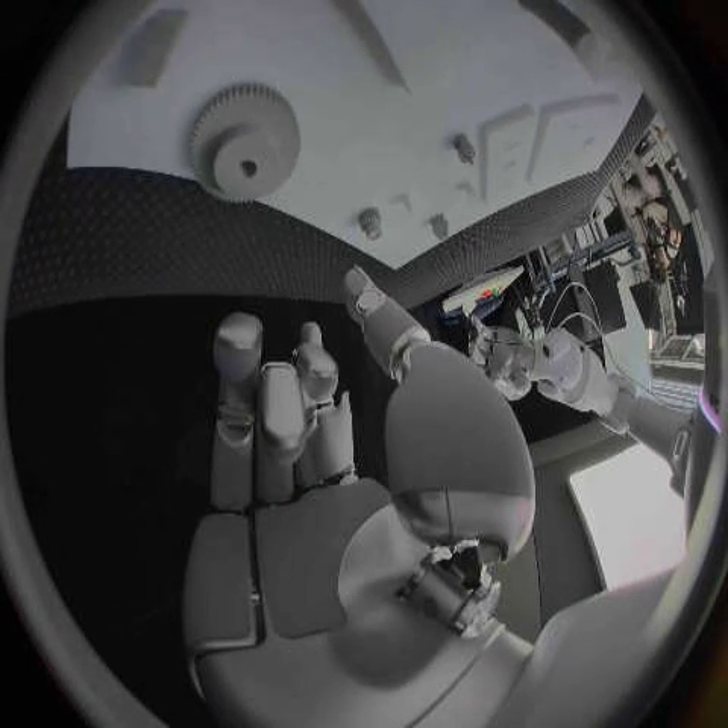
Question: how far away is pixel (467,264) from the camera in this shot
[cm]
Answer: 45 cm

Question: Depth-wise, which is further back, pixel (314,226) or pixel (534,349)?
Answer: Pixel (534,349)

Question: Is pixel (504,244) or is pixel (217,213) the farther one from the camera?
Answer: Pixel (504,244)

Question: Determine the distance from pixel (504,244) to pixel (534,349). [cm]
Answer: 23 cm

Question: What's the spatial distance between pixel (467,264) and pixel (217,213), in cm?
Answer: 52 cm

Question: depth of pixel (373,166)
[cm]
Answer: 13 cm

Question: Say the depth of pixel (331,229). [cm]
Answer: 19 cm

